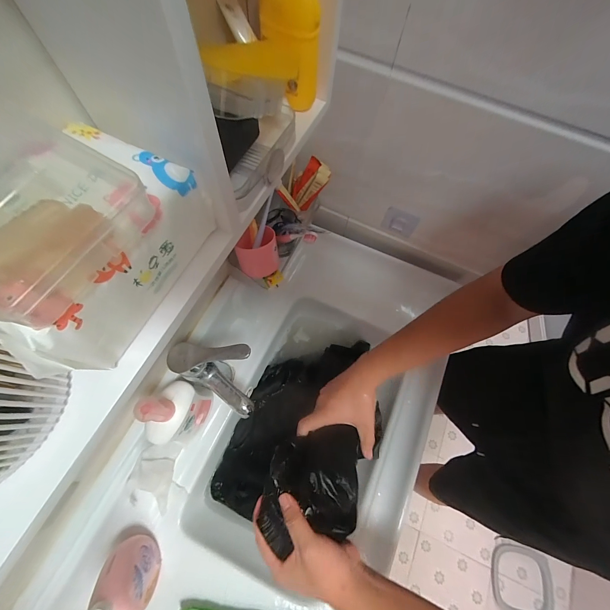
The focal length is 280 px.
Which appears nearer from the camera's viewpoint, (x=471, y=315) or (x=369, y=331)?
(x=471, y=315)

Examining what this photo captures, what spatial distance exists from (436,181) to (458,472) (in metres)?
0.664

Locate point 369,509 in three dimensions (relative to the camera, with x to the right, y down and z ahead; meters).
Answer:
(0.115, 0.361, 0.498)

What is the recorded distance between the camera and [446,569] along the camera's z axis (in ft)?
3.555

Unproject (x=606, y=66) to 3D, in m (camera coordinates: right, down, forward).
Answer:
(0.309, -0.245, 0.290)

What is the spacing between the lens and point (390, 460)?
529 mm

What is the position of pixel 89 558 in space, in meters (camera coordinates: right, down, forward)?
(-0.325, 0.381, 0.425)

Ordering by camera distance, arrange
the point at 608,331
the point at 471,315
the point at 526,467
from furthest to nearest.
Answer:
the point at 526,467 → the point at 471,315 → the point at 608,331

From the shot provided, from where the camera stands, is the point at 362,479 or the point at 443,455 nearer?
the point at 362,479

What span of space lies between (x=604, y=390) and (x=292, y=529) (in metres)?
0.361

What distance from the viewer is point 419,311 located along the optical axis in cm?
64.4

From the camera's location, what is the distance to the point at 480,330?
413 mm

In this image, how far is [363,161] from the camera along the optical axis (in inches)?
20.22

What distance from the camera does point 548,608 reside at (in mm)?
1040

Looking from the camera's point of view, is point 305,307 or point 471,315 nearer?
point 471,315

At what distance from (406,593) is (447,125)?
0.589m

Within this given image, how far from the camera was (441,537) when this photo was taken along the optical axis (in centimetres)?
113.9

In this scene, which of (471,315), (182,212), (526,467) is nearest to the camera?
(182,212)

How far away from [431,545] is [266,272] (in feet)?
4.274

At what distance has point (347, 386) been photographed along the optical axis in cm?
44.6

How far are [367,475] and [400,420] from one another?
0.389ft

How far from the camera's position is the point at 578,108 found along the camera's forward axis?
32.4cm

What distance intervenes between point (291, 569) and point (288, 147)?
47.5cm
